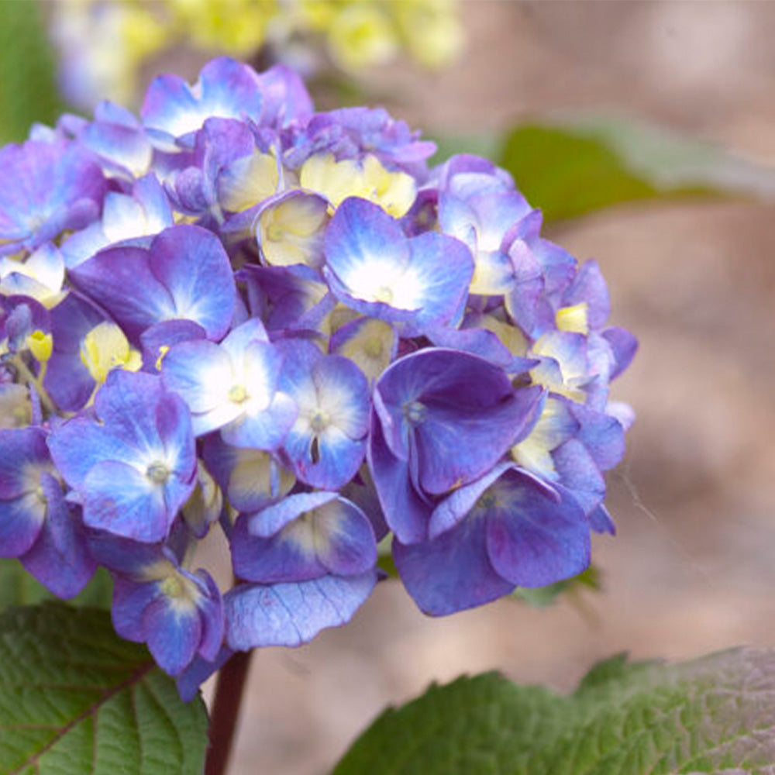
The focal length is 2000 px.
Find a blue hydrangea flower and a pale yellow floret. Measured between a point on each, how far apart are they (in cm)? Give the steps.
Blue hydrangea flower: pixel (437, 430), depth ≈ 42.1 cm
Pale yellow floret: pixel (359, 183), depth ≈ 44.4 cm
Gap in the image plane ≈ 5.7 cm
Depth gap = 44.4 - 42.1 = 2.3 cm
Straight-line distance = √(gap in the image plane² + depth gap²) = √(5.7² + 2.3²) = 6.1 cm
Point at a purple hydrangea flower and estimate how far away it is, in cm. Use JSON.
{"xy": [129, 456], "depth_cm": 41.1}
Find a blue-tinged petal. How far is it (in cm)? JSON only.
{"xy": [292, 609], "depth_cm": 41.4}
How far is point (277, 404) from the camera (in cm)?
40.7
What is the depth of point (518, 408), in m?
0.42
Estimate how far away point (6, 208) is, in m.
0.47
